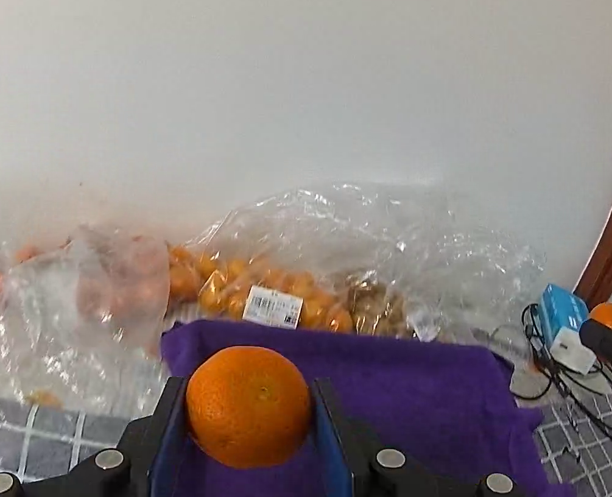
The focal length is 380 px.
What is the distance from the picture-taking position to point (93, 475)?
5.8 cm

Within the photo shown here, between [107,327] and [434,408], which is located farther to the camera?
[434,408]

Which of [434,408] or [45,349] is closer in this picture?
[45,349]

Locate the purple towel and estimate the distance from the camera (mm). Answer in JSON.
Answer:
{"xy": [425, 418], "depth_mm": 325}

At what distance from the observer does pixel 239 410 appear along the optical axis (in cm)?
9.4

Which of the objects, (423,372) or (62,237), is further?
(62,237)

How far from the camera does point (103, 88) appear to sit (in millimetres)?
349

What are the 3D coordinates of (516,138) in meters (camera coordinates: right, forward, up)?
(0.303, 0.457, 0.161)

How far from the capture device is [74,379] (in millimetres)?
249

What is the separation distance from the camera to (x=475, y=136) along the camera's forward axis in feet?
1.471

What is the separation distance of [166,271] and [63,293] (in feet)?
0.346

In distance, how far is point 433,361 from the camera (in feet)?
1.225

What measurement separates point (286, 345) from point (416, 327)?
6.09 inches

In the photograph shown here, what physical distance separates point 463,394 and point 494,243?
194mm

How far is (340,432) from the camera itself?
0.281ft

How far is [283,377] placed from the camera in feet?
0.346

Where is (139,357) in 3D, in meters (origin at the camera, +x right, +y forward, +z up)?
(-0.136, 0.277, -0.088)

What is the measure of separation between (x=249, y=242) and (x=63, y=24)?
33.8 cm
